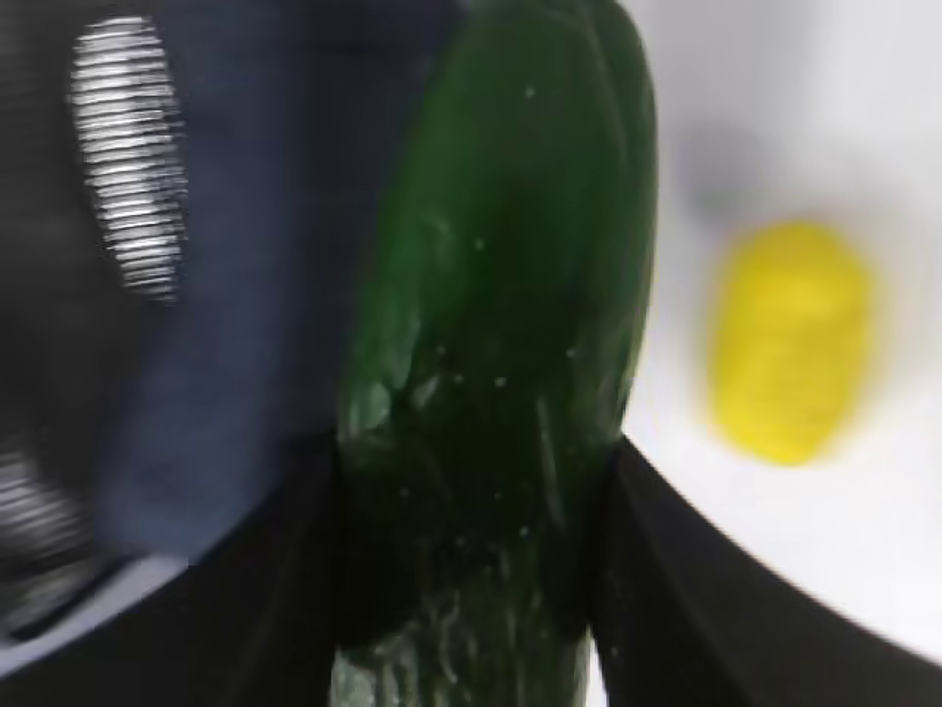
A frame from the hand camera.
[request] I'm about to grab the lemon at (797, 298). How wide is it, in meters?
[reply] I'd say 0.039 meters.
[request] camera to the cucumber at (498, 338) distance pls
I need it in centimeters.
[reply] It's roughly 9.1 centimeters from the lens.
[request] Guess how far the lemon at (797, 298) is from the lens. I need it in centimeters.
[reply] Roughly 18.6 centimeters from the viewpoint.
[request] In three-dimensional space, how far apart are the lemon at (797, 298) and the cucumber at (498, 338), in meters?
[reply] The distance is about 0.125 meters.
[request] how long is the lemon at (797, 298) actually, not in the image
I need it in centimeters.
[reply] I'd say 6.8 centimeters.
